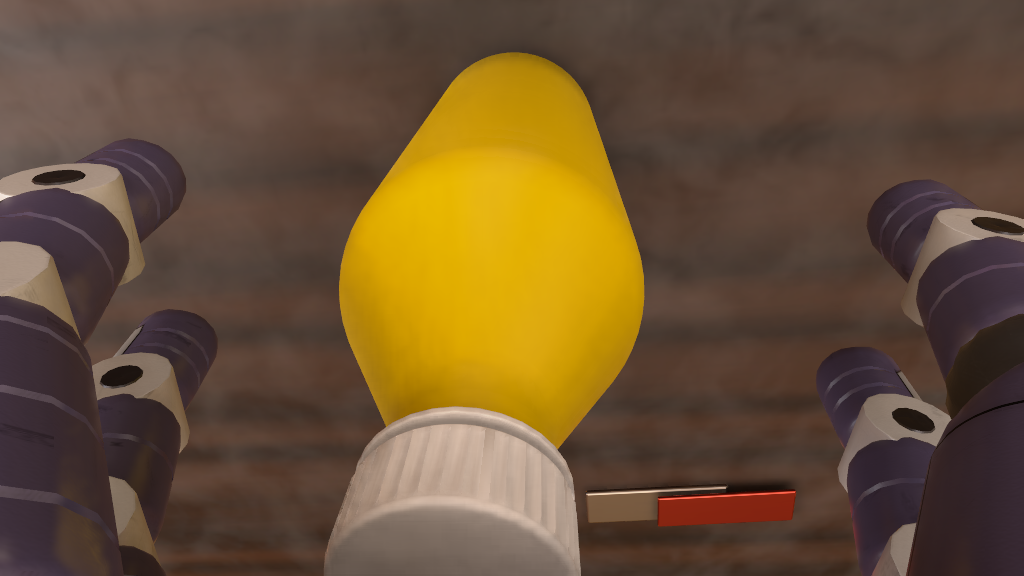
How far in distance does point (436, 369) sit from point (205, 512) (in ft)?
1.324

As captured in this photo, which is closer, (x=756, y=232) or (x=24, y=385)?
(x=24, y=385)

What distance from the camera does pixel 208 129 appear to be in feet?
0.973

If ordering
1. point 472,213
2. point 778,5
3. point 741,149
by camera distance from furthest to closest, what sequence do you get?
1. point 741,149
2. point 778,5
3. point 472,213

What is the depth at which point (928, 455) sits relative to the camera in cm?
16.0

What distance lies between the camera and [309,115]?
291mm

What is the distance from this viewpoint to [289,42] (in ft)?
0.907

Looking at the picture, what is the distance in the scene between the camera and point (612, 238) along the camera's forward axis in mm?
130

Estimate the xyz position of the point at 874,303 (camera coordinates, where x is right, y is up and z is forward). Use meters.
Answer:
(0.193, -0.008, 0.327)

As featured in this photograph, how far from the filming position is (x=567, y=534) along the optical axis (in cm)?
7.9

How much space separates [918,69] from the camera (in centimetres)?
27.1

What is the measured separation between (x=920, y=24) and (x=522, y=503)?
11.45 inches

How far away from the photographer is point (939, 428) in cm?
17.2

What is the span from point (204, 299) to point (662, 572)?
351 millimetres

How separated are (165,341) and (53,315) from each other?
0.325ft

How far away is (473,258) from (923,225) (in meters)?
0.124

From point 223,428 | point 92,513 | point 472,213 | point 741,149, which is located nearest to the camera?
point 92,513

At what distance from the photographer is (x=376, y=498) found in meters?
0.077

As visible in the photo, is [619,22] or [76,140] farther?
[76,140]

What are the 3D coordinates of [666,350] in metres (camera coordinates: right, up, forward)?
(0.087, -0.035, 0.346)

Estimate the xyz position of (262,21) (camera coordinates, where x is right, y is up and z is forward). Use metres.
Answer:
(-0.111, 0.118, 0.273)

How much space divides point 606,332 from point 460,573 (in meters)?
0.058

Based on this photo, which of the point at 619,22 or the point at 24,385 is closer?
the point at 24,385
